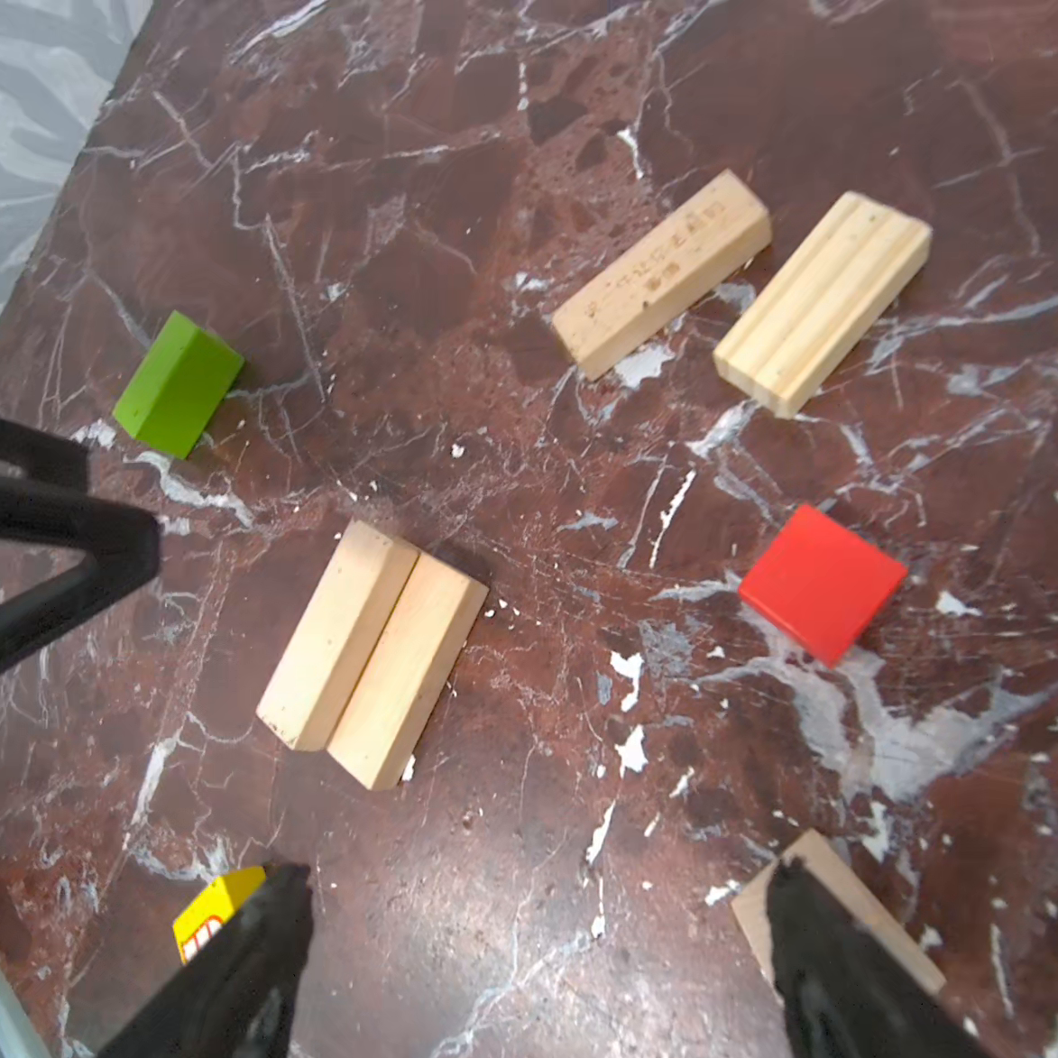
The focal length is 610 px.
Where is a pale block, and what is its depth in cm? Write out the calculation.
Pixel: (341, 625)
Edges: (299, 621), (369, 655)
Size in the image = √((369 - 299)² + (655 - 621)²) = 78 px
Actual size ≈ 2.8 cm
Distance from the camera = focal length × actual size / size in the image = 610 × 2.8 / 78 = 21.9 cm
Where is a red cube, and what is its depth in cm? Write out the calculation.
Pixel: (822, 580)
Edges: (783, 630), (857, 536)
Size in the image = √((857 - 783)² + (630 - 536)²) = 120 px
Actual size ≈ 3.0 cm
Distance from the camera = focal length × actual size / size in the image = 610 × 3.0 / 120 = 15.2 cm
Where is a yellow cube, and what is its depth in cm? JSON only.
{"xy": [197, 915], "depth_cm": 22.0}
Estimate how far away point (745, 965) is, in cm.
16.0
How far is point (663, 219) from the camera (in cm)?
23.2
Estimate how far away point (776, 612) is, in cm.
16.5
